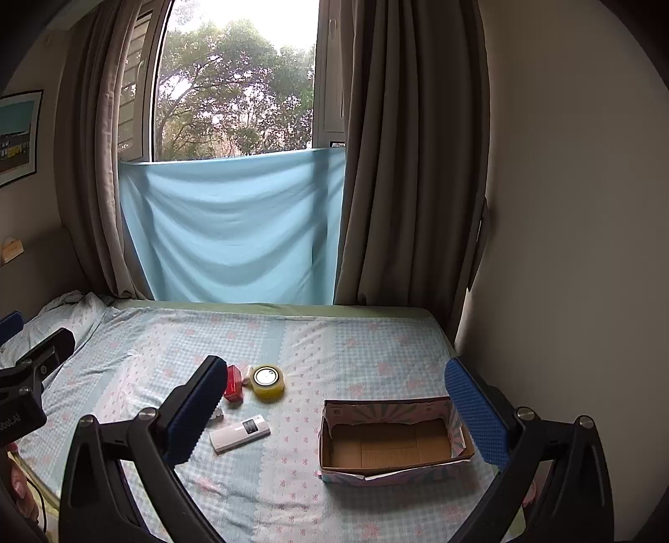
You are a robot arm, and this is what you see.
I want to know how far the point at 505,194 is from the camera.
Approx. 69.1 cm.
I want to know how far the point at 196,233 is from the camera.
Approx. 111.0 cm.
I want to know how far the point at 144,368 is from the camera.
Approx. 66.2 cm.
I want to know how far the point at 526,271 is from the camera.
Approx. 62.6 cm.
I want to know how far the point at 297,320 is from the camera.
Approx. 94.5 cm.
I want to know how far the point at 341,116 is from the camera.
Approx. 90.3 cm.
